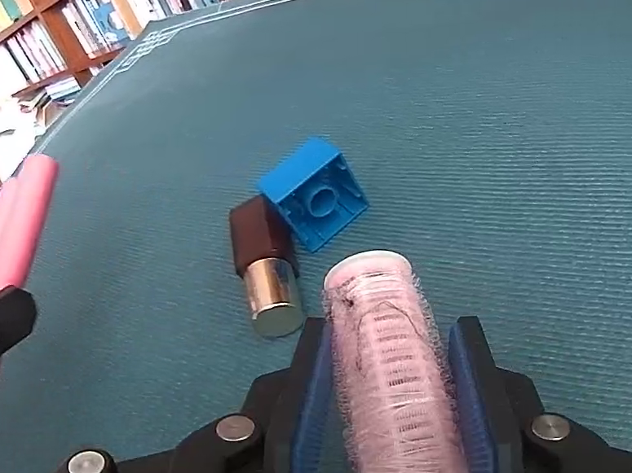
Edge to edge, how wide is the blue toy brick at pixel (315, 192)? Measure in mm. 31
